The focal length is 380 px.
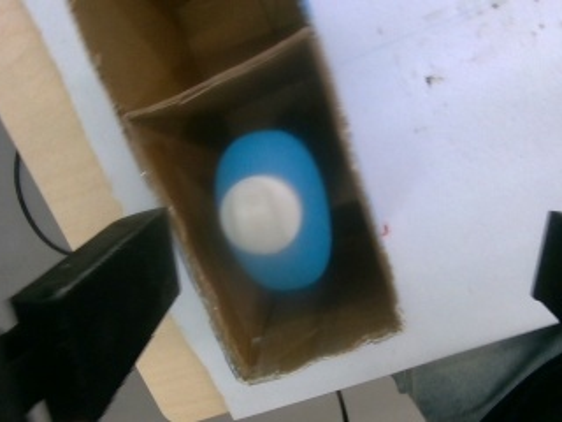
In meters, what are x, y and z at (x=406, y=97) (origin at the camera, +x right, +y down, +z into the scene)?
(0.108, -0.097, 0.318)

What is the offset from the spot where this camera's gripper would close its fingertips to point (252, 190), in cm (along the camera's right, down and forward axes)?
(-3.1, -1.5, 3.9)

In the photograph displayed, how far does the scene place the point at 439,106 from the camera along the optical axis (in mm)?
315

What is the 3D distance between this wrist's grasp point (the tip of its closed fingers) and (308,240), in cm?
5.8

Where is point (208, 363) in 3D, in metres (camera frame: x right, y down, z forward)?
(-0.075, 0.158, 0.403)

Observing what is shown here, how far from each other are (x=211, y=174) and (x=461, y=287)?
25.2cm

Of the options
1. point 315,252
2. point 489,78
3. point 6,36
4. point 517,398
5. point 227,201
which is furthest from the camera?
point 517,398

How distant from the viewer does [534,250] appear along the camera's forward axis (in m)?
0.330

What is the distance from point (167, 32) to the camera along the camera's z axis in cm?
29.1

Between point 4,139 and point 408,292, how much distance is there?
1200 mm

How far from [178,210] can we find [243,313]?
7.6 cm

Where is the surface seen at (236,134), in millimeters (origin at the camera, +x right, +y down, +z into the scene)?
(-39, -68, 344)

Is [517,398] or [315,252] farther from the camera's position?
[517,398]

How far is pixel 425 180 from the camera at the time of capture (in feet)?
1.083

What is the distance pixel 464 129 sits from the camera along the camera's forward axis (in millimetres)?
316

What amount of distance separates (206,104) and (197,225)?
7.8 cm

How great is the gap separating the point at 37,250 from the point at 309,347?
3.997ft

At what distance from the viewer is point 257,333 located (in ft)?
0.786

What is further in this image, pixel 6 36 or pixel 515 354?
pixel 515 354

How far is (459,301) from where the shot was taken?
0.350m

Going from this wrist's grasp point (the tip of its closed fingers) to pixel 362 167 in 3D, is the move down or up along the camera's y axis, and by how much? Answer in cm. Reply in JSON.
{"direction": "up", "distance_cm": 4.6}

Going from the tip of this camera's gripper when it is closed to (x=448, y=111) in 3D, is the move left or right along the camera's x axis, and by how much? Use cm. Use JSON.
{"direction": "right", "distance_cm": 12.4}

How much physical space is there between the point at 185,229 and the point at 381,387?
3.700 feet

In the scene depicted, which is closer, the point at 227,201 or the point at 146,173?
the point at 227,201

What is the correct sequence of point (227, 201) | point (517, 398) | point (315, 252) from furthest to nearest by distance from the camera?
point (517, 398)
point (315, 252)
point (227, 201)

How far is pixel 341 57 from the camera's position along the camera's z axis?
31.9 cm

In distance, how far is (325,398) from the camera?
1.098m
